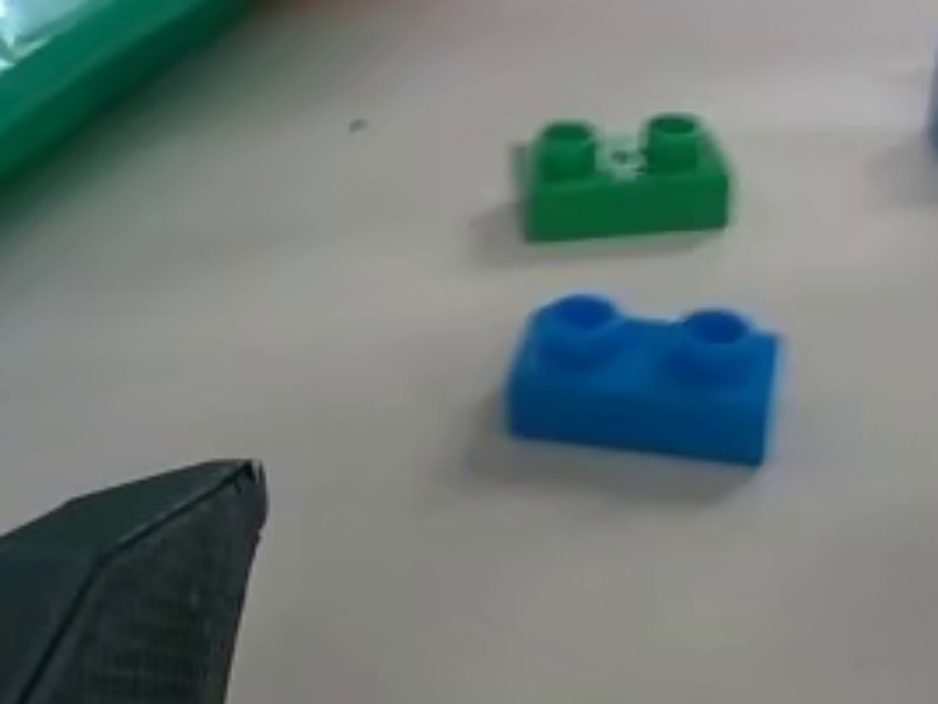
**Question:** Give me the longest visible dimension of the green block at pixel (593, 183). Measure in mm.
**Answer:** 32

